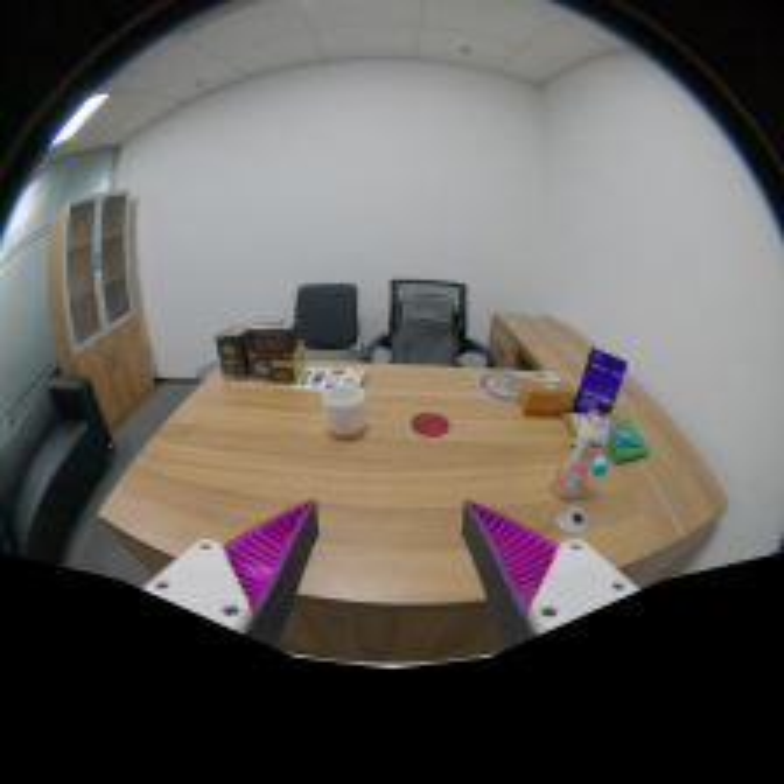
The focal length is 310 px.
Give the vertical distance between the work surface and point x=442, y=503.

It's 0.0 centimeters up.

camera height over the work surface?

The camera is at 42.3 centimeters.

